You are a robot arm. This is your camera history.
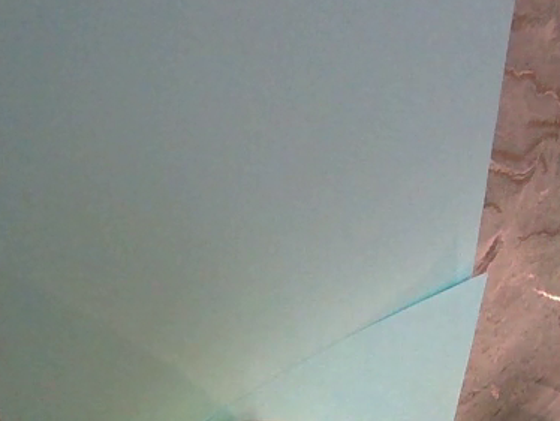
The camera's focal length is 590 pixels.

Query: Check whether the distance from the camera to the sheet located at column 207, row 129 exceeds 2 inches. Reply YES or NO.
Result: YES.
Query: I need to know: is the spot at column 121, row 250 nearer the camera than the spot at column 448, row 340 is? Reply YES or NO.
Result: YES.
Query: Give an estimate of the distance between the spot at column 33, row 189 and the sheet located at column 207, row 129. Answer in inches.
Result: Roughly 0.9 inches.
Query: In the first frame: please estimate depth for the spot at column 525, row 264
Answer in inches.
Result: Roughly 6.5 inches.
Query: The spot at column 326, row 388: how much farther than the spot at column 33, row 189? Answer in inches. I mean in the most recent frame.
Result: Roughly 1.9 inches.
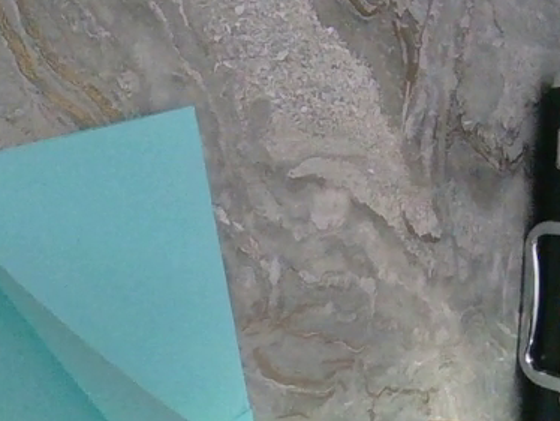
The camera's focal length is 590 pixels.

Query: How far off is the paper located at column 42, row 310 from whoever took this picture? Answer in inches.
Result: Roughly 5.2 inches.
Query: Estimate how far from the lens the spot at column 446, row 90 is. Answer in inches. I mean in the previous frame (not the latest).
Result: Roughly 4.3 inches.
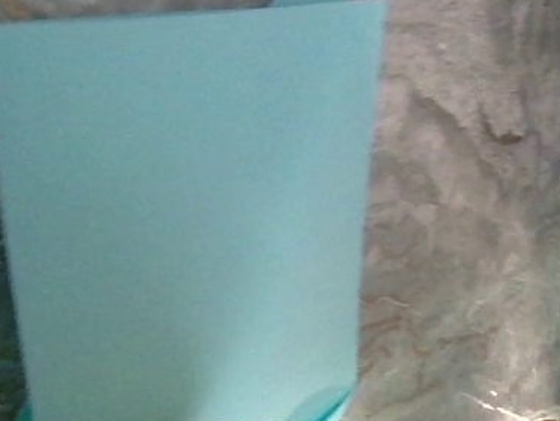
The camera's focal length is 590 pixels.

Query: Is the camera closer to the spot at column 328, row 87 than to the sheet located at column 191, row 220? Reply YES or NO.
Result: NO.
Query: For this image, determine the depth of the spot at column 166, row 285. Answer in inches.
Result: Roughly 3.9 inches.
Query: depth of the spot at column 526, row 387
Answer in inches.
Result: Roughly 11.4 inches.
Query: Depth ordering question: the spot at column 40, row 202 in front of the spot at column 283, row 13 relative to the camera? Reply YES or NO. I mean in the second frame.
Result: YES.
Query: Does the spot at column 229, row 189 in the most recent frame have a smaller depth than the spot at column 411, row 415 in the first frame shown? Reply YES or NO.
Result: YES.
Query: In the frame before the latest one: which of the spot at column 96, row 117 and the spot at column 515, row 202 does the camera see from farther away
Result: The spot at column 515, row 202.
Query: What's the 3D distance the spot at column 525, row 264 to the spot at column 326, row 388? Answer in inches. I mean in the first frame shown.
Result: Roughly 3.4 inches.
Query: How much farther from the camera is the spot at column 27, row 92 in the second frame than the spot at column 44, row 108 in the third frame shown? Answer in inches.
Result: 2.1 inches.
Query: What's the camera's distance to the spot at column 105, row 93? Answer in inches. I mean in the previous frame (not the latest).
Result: Roughly 5.8 inches.
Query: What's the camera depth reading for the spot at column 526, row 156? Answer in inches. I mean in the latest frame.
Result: Roughly 8.8 inches.
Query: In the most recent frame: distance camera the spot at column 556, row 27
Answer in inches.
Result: Roughly 8.6 inches.
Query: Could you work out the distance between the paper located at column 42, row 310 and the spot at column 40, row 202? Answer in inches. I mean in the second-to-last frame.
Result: Roughly 1.0 inches.
